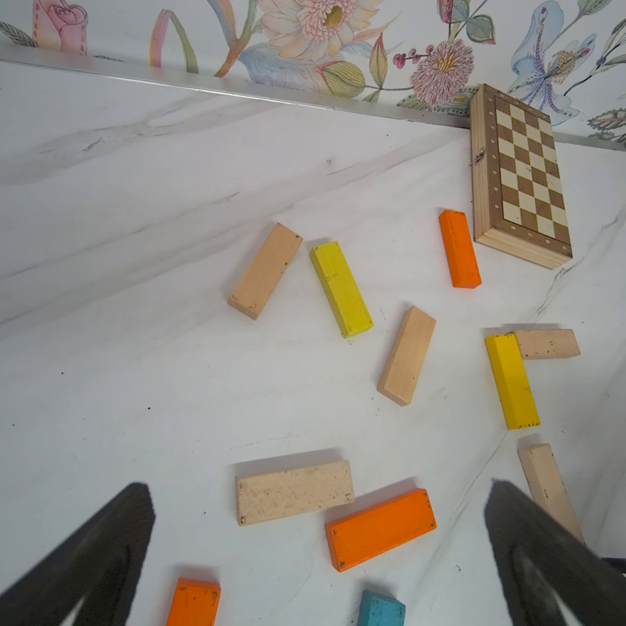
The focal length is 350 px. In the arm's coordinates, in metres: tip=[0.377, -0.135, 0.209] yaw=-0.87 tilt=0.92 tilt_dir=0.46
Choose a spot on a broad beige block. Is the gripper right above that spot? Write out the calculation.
Broad beige block: at (292, 492)
Going straight down, the gripper lands at: (247, 482)
Error right in the picture ≈ 0.034 m
Error up in the picture ≈ -0.006 m
Picture right, in the arm's axes = (cos(yaw), sin(yaw)) = (cos(-0.87), sin(-0.87)) = (0.645, -0.764)
Picture up, in the arm's axes = (-sin(yaw), cos(yaw)) = (0.764, 0.645)
Move = error right · picture right + error up · picture up = 0.034 · (0.645, -0.764) + (-0.006) · (0.764, 0.645) = (0.017, -0.030) m
Goal = tip + move = (0.377, -0.135) + (0.017, -0.030) = (0.394, -0.165) m
Distance to move = √(0.017² + (-0.030)²) = 0.034 m
Lined up (within 0.02 m)? 0.034 ≥ 0.02, so no
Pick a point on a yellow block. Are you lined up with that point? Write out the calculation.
Yellow block: at (341, 290)
Going straight down, the gripper lands at: (247, 482)
Error right in the picture ≈ 0.076 m
Error up in the picture ≈ 0.154 m
Picture right, in the arm's axes = (cos(yaw), sin(yaw)) = (cos(-0.87), sin(-0.87)) = (0.645, -0.764)
Picture up, in the arm's axes = (-sin(yaw), cos(yaw)) = (0.764, 0.645)
Move = error right · picture right + error up · picture up = 0.076 · (0.645, -0.764) + 0.154 · (0.764, 0.645) = (0.167, 0.041) m
Goal = tip + move = (0.377, -0.135) + (0.167, 0.041) = (0.544, -0.094) m
Distance to move = √(0.167² + 0.041²) = 0.172 m
Lined up (within 0.02 m)? 0.172 ≥ 0.02, so no
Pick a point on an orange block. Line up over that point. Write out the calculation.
Orange block: at (362, 536)
Going straight down, the gripper lands at: (247, 482)
Error right in the picture ≈ 0.090 m
Error up in the picture ≈ -0.035 m
Picture right, in the arm's axes = (cos(yaw), sin(yaw)) = (cos(-0.87), sin(-0.87)) = (0.645, -0.764)
Picture up, in the arm's axes = (-sin(yaw), cos(yaw)) = (0.764, 0.645)
Move = error right · picture right + error up · picture up = 0.090 · (0.645, -0.764) + (-0.035) · (0.764, 0.645) = (0.031, -0.091) m
Goal = tip + move = (0.377, -0.135) + (0.031, -0.091) = (0.408, -0.226) m
Distance to move = √(0.031² + (-0.091)²) = 0.096 m
Lined up before moving (within 0.02 m)? 0.096 ≥ 0.02, so no
